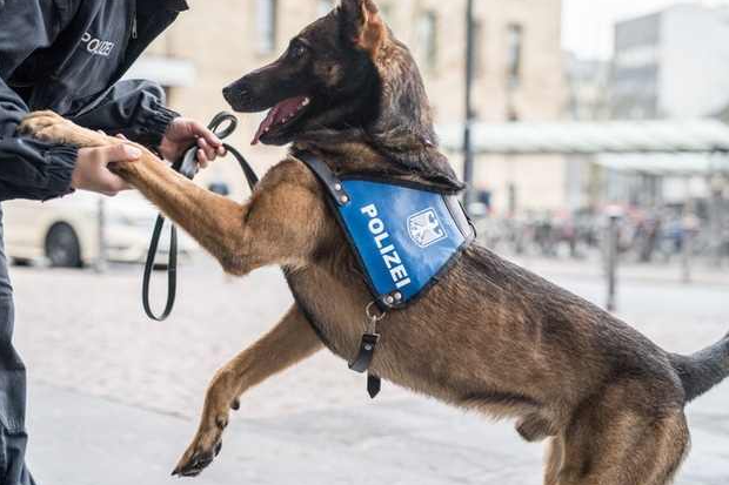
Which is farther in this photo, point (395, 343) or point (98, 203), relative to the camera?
point (98, 203)

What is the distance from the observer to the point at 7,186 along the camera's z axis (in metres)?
2.15

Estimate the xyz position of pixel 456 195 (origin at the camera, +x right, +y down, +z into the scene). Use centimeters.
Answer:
(29, -15, 293)

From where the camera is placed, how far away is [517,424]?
113 inches

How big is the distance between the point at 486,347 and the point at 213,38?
31280mm

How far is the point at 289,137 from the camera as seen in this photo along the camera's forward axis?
2853 millimetres

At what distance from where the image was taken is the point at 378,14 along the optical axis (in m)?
2.85

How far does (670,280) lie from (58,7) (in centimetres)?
1775

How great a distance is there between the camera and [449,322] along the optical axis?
8.95ft

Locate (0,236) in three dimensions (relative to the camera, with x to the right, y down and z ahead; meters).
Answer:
(-1.03, -0.02, 2.66)

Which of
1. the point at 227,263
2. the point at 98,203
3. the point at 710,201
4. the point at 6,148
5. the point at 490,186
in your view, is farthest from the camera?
the point at 490,186

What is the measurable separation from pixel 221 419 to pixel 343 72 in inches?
45.2

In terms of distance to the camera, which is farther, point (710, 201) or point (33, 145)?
point (710, 201)

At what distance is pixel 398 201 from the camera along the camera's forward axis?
9.04 ft

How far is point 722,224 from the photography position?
952 inches

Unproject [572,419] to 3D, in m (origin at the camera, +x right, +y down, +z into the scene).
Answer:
(0.59, 0.51, 2.71)

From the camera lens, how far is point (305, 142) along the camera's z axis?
2805mm

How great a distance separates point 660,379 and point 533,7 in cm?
4398

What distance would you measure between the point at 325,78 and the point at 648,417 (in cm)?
137

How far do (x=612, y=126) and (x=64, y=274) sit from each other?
16.6 m

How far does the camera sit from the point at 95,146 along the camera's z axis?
2377 millimetres

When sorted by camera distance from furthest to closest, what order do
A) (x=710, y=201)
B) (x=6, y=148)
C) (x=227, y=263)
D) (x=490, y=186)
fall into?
(x=490, y=186), (x=710, y=201), (x=227, y=263), (x=6, y=148)

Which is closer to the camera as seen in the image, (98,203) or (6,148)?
(6,148)
